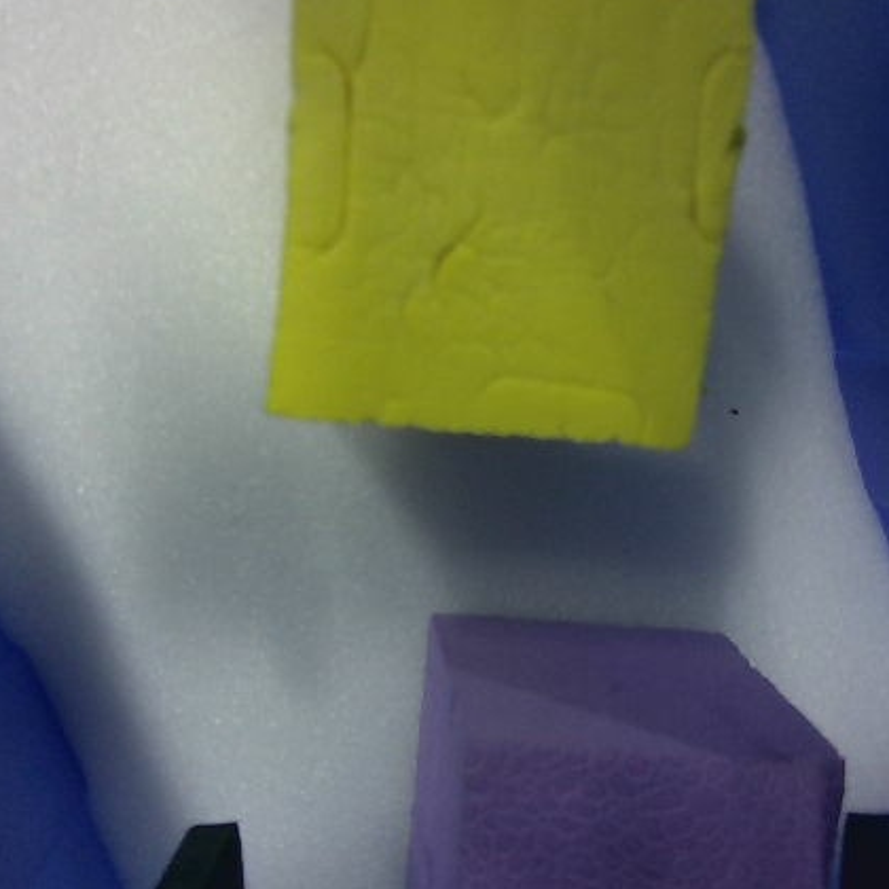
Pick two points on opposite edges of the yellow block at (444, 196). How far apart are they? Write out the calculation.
True size: about 5.5 cm
Endpoints: (291, 187), (726, 215)
Size in pixels = sqrt((726 - 291)^2 + (215 - 187)^2) = 436 px
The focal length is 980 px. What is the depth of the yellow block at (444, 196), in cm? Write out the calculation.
Depth = focal length * true size / size in pixels = 980 * 5.5 / 436 = 12.4 cm
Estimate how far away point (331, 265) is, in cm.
12.3
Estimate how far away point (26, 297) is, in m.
0.180
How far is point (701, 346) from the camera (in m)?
0.129
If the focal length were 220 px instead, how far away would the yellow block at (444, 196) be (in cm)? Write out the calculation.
Depth = focal length * true size / size in pixels = 220 * 5.5 / 436 = 2.8 cm
